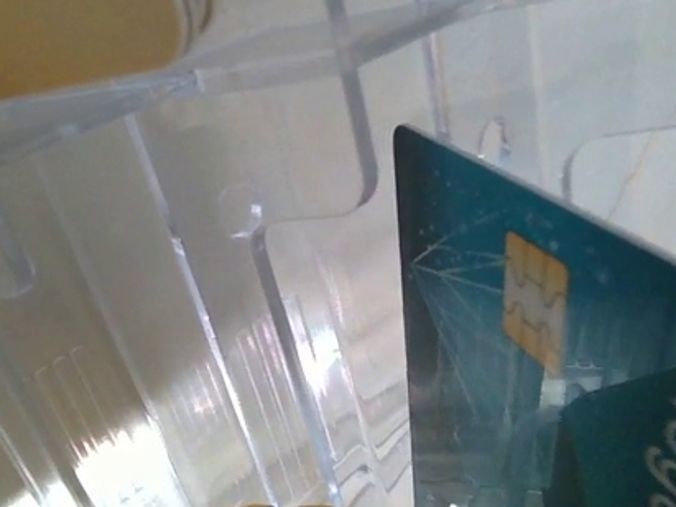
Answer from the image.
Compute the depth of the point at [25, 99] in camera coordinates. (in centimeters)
Close to 8.3 centimeters.

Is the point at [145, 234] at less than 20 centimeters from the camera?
Yes.

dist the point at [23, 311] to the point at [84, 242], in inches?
Around 0.5 inches.

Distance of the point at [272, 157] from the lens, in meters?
Its depth is about 0.115 meters.

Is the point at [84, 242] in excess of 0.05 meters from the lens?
Yes.

